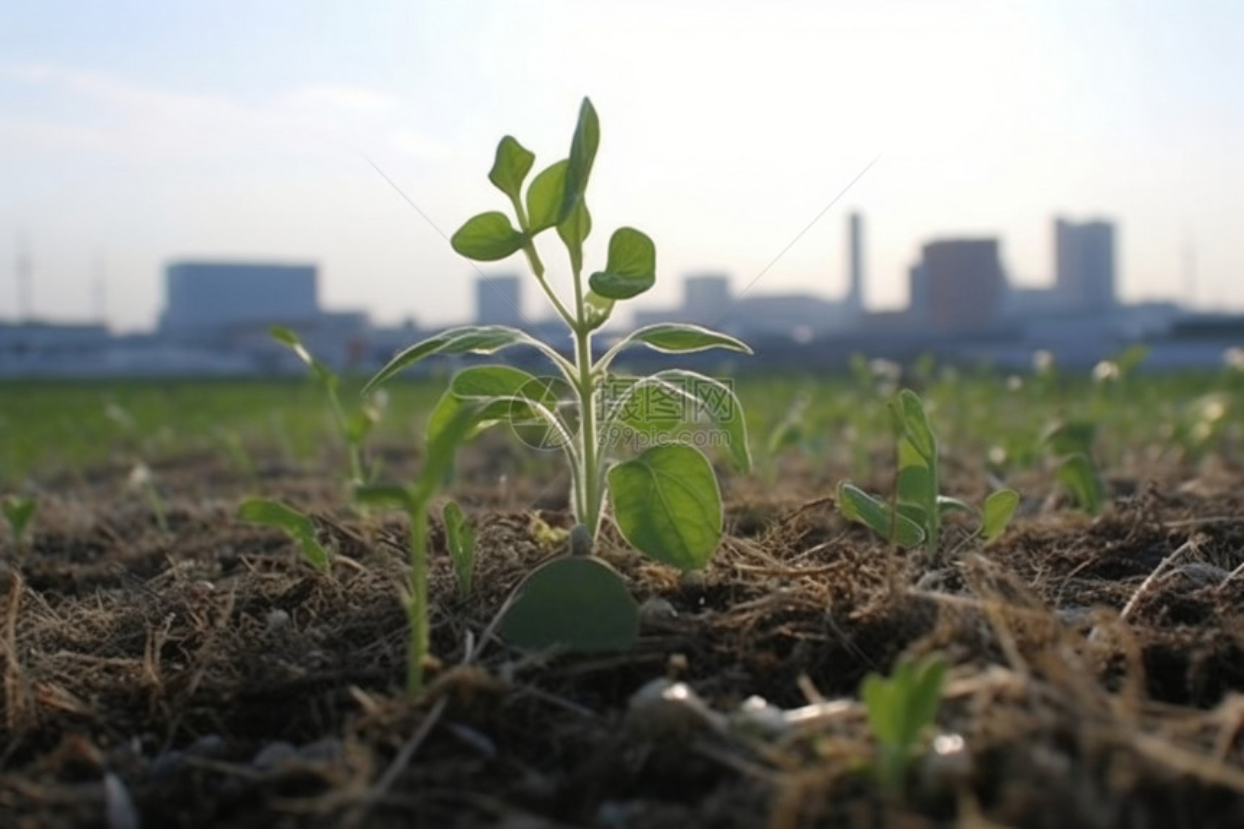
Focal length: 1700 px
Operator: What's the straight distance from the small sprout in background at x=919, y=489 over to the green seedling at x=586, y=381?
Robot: 12.6 cm
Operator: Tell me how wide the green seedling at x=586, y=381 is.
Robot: 10.0 cm
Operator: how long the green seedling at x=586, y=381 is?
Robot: 15.3 cm
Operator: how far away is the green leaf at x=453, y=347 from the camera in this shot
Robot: 51.9 cm
